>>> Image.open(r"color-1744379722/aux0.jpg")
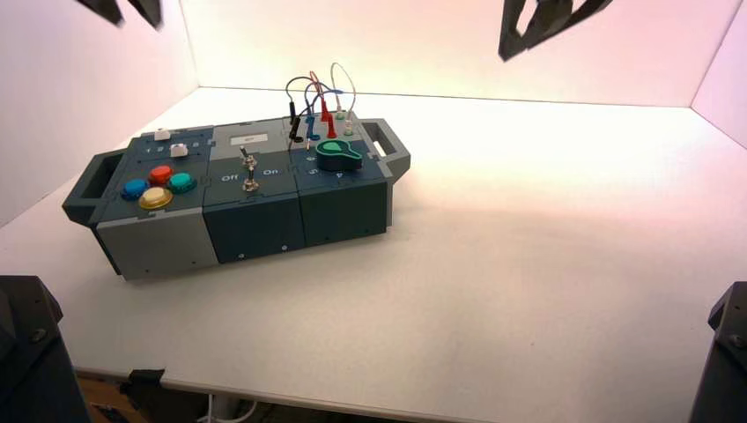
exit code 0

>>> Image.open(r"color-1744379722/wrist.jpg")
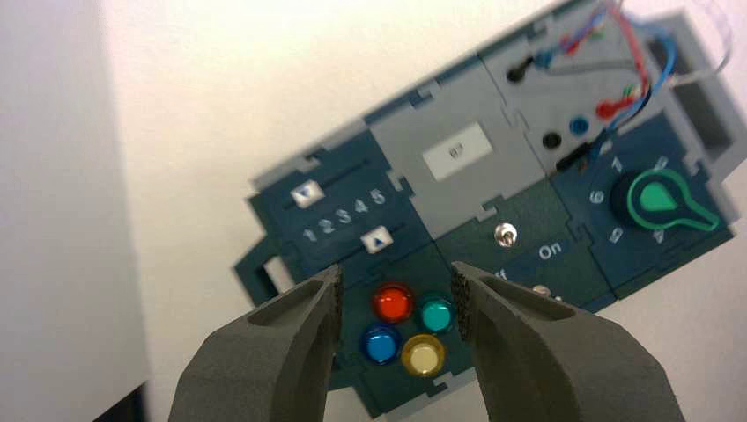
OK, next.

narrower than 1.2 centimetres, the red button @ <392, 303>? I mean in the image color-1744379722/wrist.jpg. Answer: no
